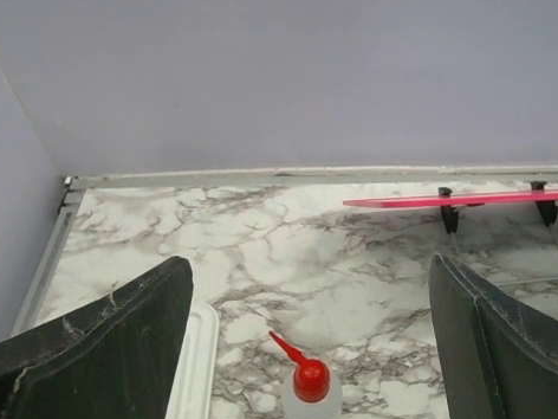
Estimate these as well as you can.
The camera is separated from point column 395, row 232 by 730 mm.
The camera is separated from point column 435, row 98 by 724 mm.
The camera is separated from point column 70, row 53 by 698 mm.
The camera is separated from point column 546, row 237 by 704 mm.
